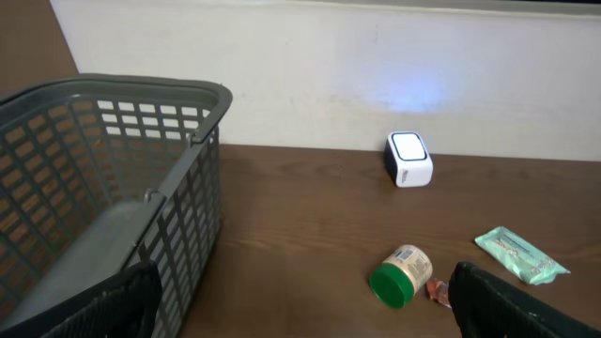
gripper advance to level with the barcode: 30.5 cm
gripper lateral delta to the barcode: 16.2 cm right
